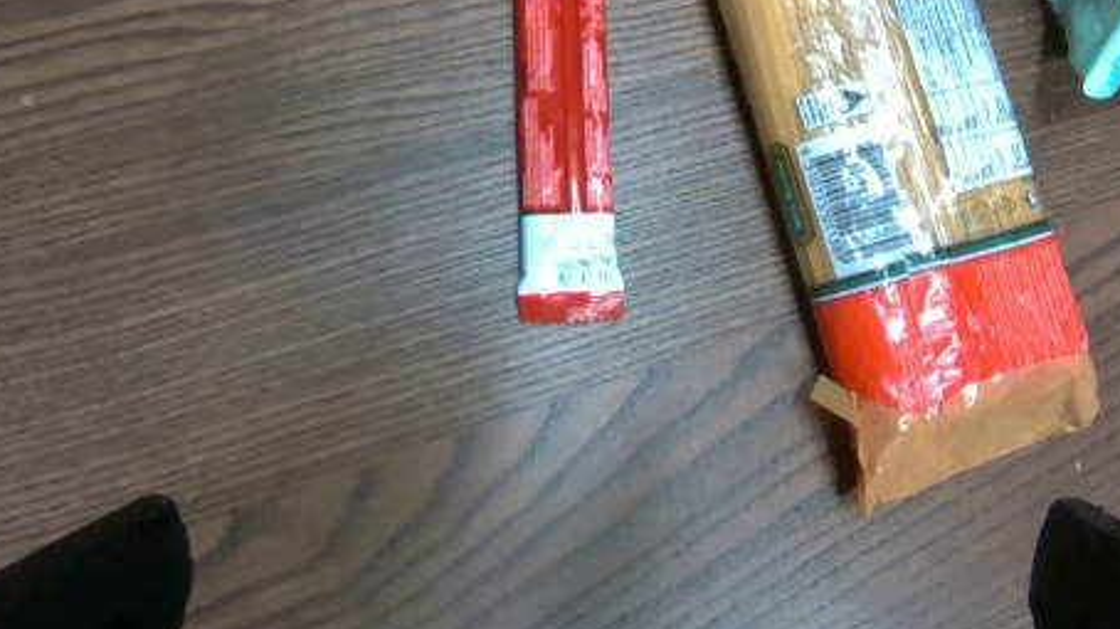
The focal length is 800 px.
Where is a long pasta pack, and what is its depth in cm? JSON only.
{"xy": [951, 326], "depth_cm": 24.5}
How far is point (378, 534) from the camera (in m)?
0.242
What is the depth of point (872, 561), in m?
0.265
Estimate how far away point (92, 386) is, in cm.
23.5
